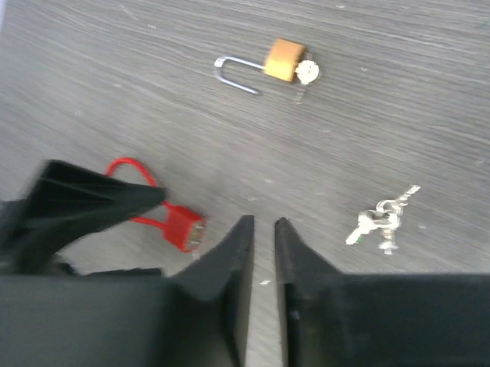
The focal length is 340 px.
If the brass padlock at pixel [288, 52] were spun around to face directly away from the red padlock at pixel [182, 228], which side of the picture would it be facing, right or left? -> right
Is it wrong to say the brass padlock at pixel [288, 52] isn't to the left of the red padlock at pixel [182, 228]? -> no
